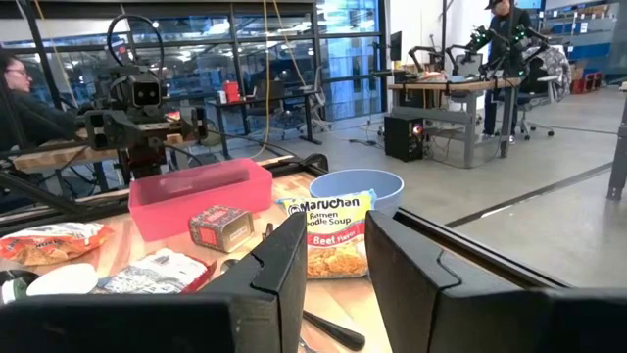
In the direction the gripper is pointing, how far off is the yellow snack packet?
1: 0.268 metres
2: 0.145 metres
1

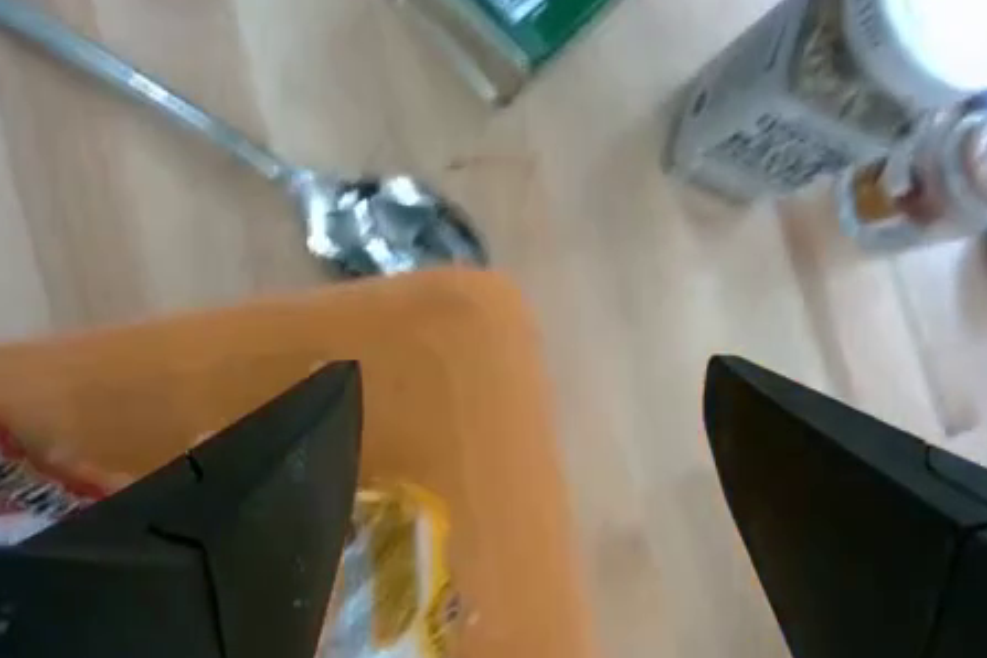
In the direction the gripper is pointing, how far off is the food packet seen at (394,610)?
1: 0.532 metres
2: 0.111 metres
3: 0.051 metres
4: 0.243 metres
3

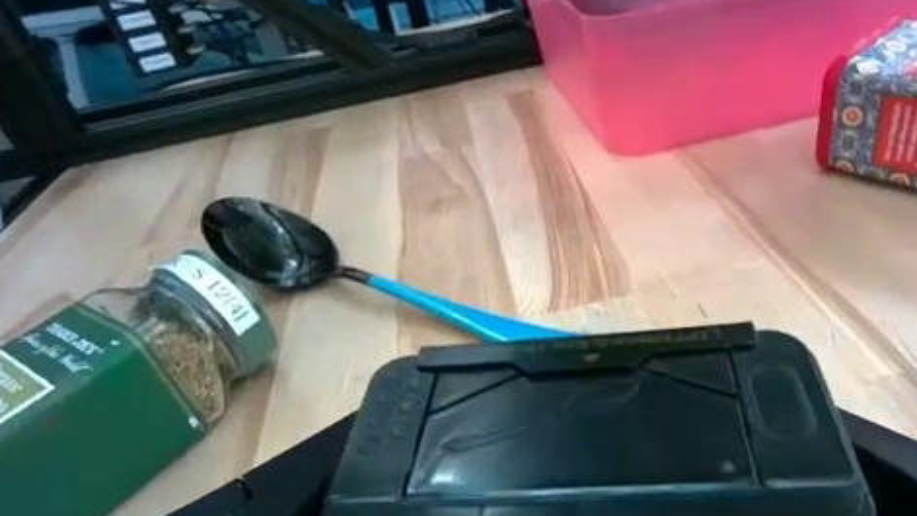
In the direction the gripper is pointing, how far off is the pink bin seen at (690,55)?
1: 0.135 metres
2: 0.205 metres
2

